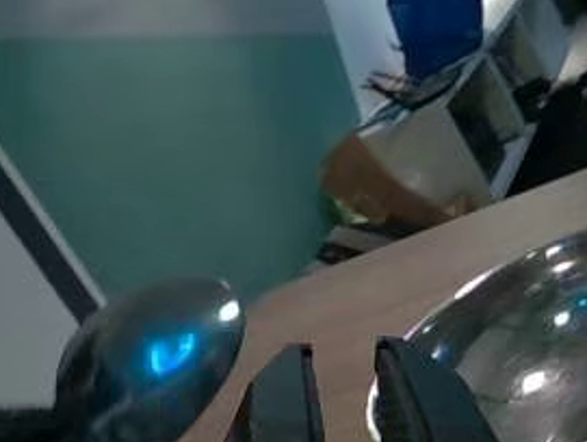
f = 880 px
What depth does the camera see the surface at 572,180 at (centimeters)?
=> Around 69.3 centimeters.
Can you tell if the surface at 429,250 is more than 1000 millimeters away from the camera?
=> No.
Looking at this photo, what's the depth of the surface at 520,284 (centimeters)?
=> I'd estimate 39.4 centimeters.
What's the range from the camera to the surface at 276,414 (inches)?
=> I'd estimate 3.4 inches.
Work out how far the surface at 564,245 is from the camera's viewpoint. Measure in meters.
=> That's 0.390 meters.
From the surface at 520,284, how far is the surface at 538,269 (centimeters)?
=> Around 1.0 centimeters.
